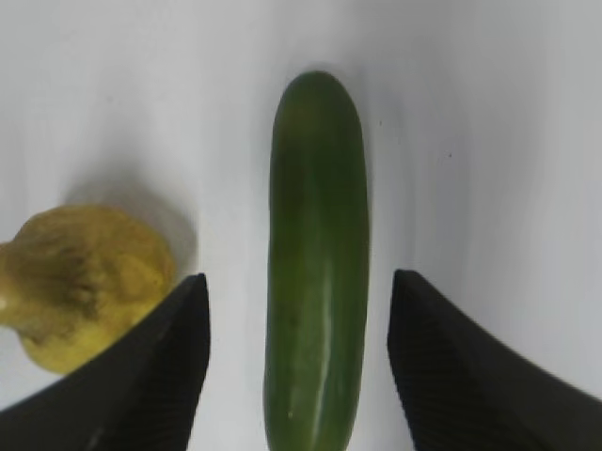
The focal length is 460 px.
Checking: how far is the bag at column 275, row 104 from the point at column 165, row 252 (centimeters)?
I don't see the bag anywhere in the frame.
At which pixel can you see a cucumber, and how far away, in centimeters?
column 318, row 235, 18.1 cm
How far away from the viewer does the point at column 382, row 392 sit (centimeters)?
roughly 22.7 cm
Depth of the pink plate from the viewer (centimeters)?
I can't spot any pink plate.
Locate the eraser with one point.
I can't see the eraser here.
